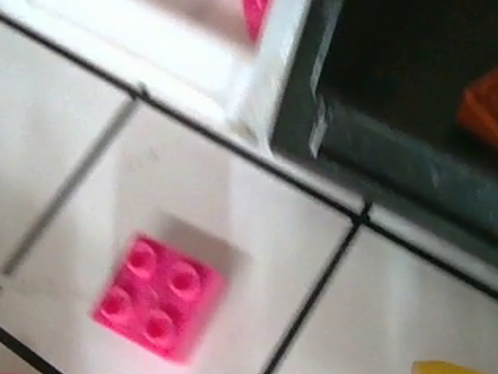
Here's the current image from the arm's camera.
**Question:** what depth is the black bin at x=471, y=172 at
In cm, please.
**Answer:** about 17.6 cm

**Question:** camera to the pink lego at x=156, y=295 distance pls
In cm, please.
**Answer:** about 19.6 cm

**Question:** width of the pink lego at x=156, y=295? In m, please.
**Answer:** about 0.033 m

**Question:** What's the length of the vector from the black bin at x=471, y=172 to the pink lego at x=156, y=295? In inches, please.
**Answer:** about 4.1 in

